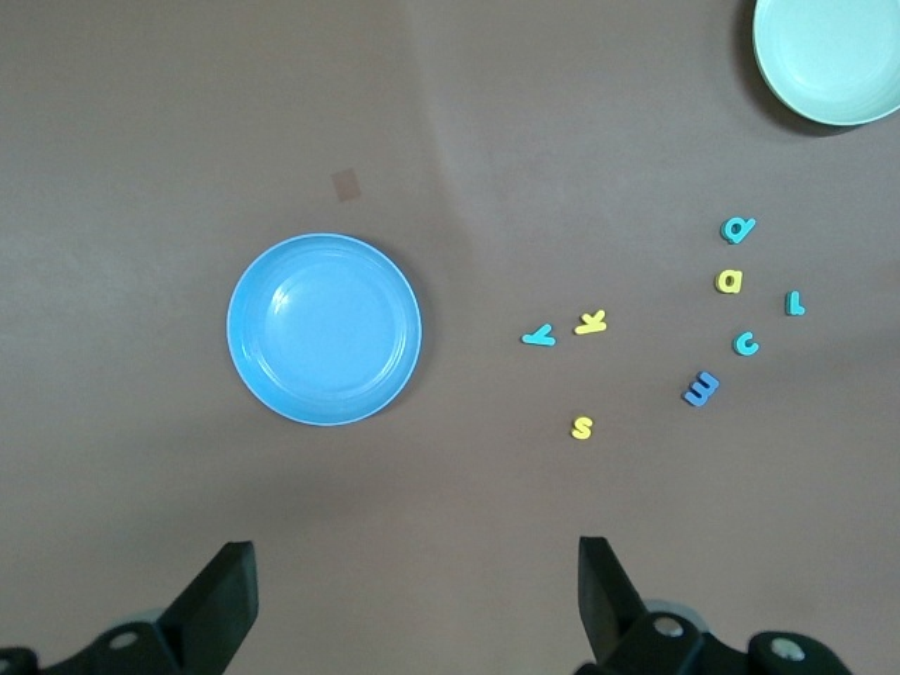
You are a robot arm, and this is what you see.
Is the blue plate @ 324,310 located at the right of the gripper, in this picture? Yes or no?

No

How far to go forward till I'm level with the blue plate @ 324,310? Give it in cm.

Approx. 41.8 cm.

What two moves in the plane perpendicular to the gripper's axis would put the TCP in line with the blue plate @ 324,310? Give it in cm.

12.8 cm to the left, then 6.1 cm up.

